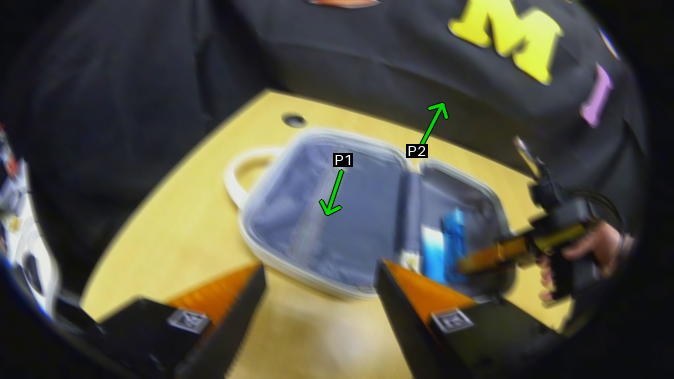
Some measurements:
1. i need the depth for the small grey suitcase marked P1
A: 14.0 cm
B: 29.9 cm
B
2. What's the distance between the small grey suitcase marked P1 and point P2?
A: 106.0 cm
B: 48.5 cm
B
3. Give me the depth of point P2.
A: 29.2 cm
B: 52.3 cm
B
